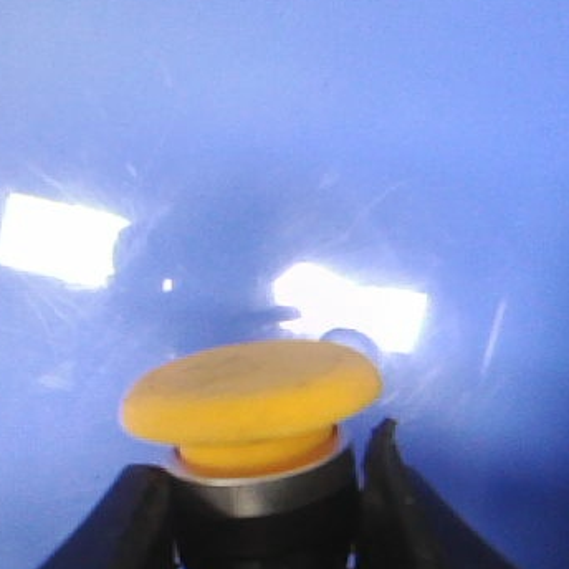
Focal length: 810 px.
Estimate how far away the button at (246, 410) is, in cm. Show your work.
Real size ≈ 3.7 cm
Edge pixels: (124, 426), (380, 394)
Apparent size = √((380 - 124)² + (426 - 394)²) = 258 px
Depth = focal length · real size / apparent size = 810 · 3.7 / 258 = 11.6 cm
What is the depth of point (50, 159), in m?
0.175
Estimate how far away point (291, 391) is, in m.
0.110
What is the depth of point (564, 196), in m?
0.175
